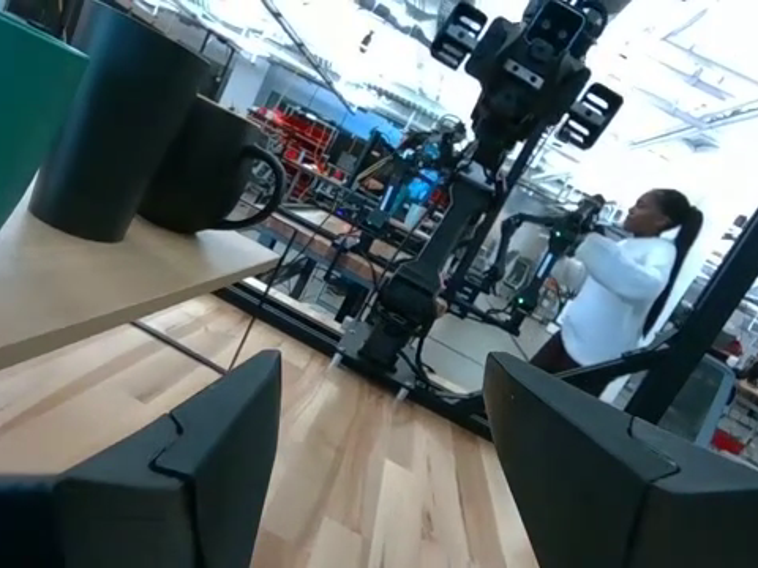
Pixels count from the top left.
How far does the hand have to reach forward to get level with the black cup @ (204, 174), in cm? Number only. 32.3
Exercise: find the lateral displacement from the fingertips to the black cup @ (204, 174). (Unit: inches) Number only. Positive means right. -5.0
